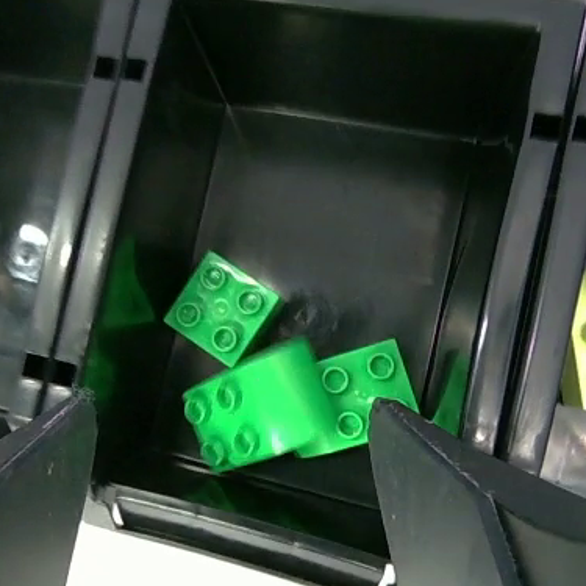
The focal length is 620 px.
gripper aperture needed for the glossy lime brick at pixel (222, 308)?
3.2 centimeters.
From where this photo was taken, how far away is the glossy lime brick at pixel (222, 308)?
22.2 centimeters.
